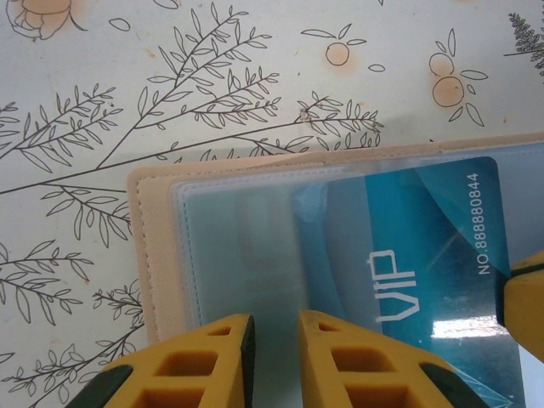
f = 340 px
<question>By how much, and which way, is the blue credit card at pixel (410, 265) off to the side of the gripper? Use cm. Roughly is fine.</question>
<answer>right by 4</answer>
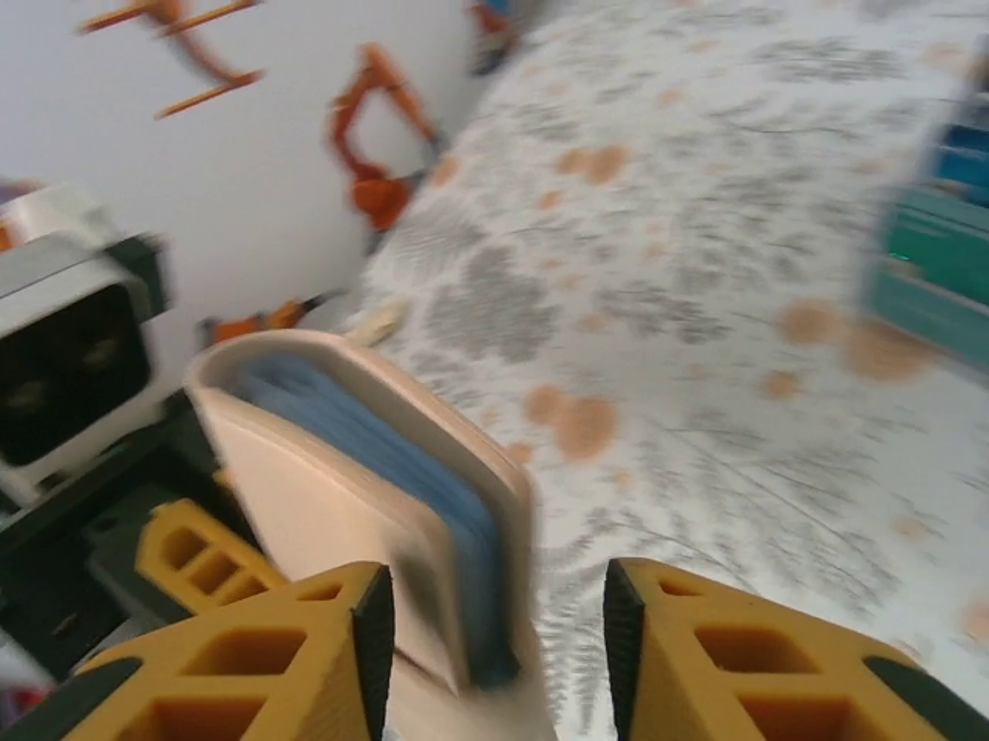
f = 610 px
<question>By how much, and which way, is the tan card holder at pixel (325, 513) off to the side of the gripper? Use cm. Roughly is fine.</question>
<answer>left by 3</answer>
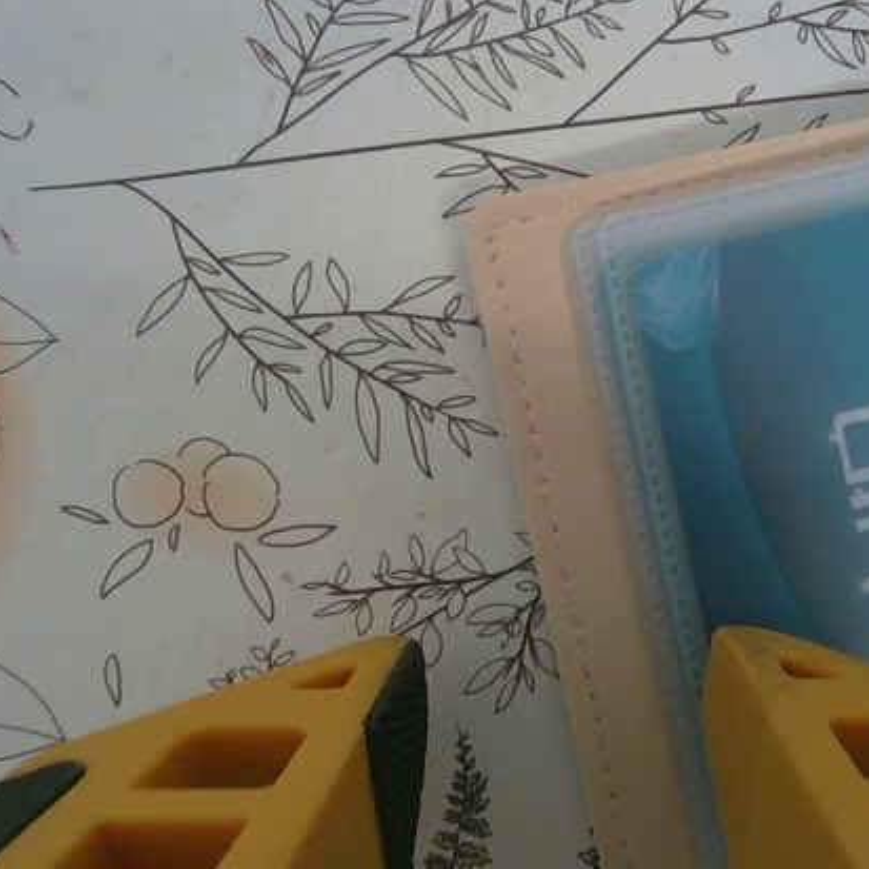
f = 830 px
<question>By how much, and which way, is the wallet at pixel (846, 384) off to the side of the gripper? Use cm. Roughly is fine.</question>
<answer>right by 3</answer>
